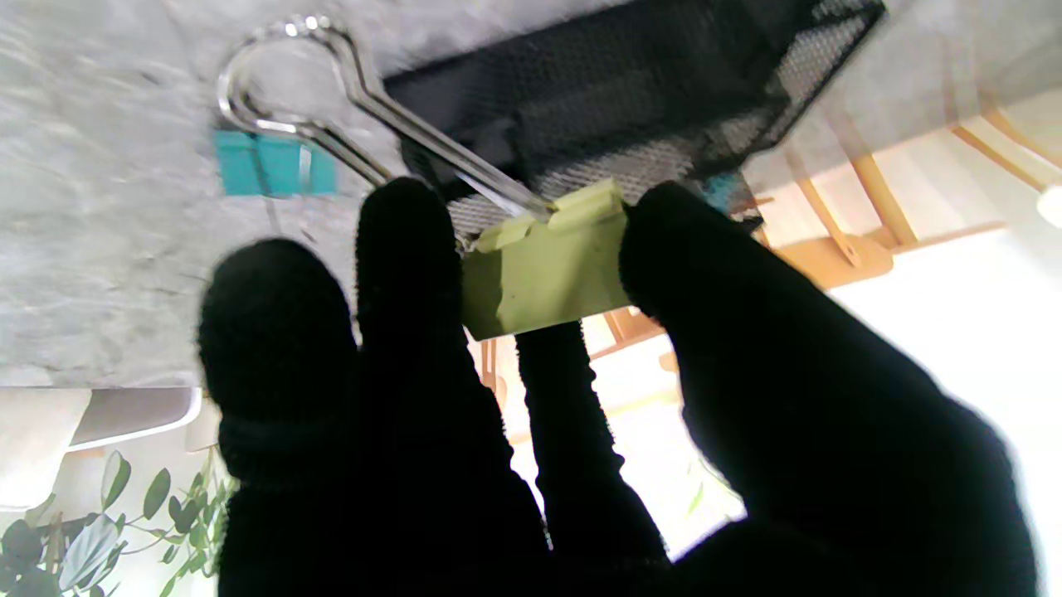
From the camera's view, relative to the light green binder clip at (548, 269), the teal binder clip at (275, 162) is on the left.
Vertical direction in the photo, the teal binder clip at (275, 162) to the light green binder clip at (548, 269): down.
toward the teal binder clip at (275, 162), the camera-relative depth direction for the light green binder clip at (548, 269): farther
